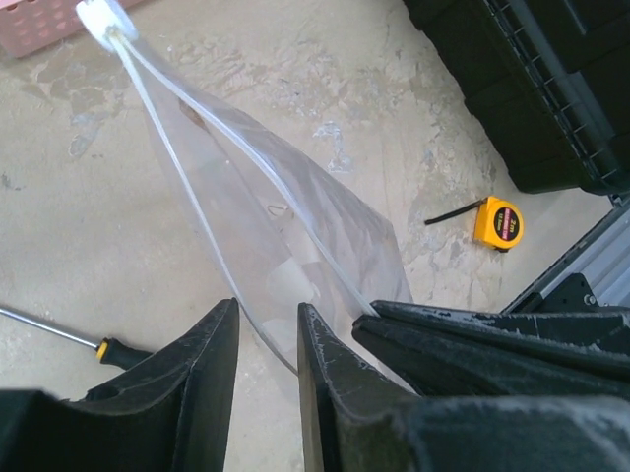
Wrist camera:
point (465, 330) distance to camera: 13.0 cm
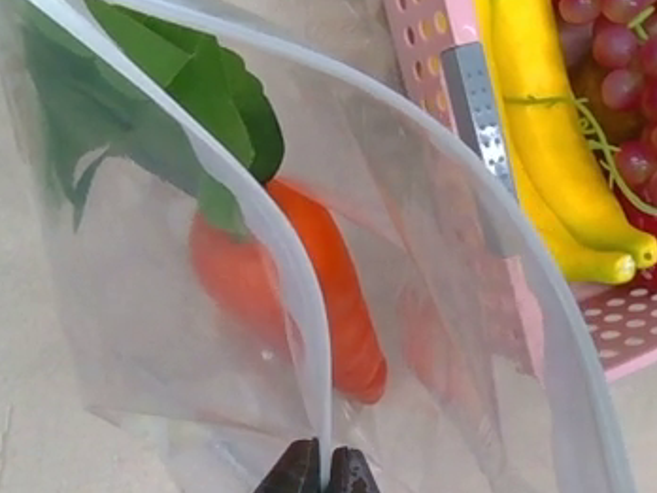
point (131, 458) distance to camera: 34.8 cm
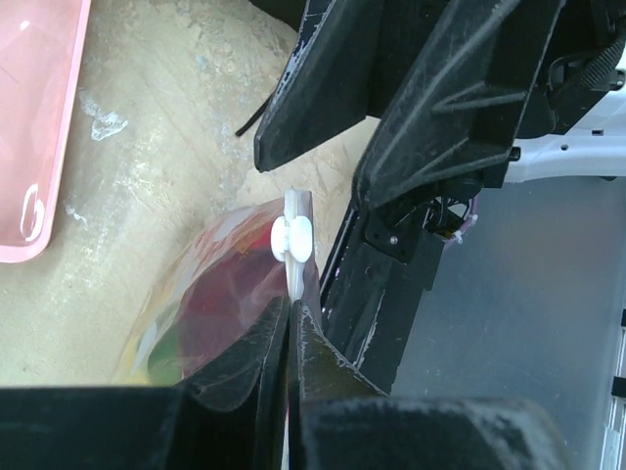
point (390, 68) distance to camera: 17.1 cm
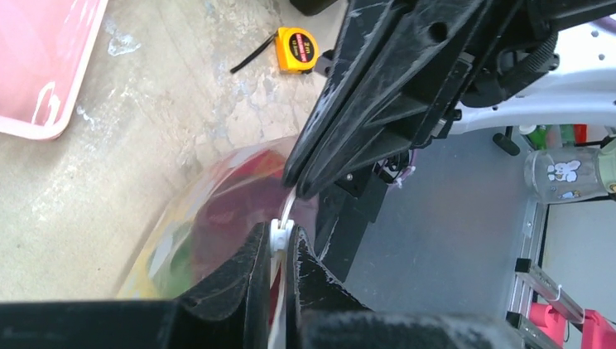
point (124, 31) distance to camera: 35.7 cm
